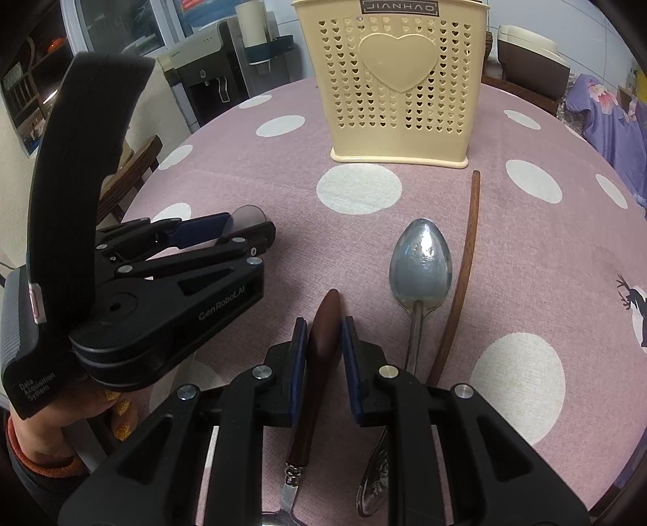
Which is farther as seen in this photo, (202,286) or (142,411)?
(142,411)

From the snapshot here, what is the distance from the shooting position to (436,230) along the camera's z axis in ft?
0.438

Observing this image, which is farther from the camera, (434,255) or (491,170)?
(491,170)

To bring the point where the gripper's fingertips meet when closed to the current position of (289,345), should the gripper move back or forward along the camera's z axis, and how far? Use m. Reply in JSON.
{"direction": "back", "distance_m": 0.032}

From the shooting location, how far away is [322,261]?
159 millimetres

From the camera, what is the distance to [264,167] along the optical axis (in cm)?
24.0

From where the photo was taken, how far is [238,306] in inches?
3.63

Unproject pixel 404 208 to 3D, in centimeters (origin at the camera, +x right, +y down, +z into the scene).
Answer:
(5.9, -3.9, 17.3)

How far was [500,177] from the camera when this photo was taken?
17.9cm

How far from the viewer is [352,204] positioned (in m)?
0.183

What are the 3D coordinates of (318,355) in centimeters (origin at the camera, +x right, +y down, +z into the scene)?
(-0.3, 4.4, 11.0)

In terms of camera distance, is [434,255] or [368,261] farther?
[368,261]

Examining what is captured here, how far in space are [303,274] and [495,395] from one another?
13.4 cm

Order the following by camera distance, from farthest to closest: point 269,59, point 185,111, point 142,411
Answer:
point 185,111
point 269,59
point 142,411

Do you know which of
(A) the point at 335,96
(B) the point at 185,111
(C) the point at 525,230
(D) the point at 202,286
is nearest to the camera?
(D) the point at 202,286

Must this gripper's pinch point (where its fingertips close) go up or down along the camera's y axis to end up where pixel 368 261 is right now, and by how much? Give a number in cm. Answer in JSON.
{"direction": "up", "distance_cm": 3.7}

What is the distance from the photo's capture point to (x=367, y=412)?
0.062 meters

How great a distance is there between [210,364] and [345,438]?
0.088 metres

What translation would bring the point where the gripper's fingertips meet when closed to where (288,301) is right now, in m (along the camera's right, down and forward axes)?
(-0.023, -0.013, 0.017)

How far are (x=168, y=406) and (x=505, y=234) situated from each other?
21.0 cm

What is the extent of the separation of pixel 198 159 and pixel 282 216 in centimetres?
21.0

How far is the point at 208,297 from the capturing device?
3.02 inches

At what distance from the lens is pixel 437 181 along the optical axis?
18.5 cm

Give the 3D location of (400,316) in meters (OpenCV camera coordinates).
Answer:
(0.042, 0.030, 0.128)

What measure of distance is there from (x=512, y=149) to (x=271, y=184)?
0.273 meters

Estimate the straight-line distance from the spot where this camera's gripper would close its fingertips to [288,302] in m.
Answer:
0.030

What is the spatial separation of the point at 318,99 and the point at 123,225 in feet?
1.158
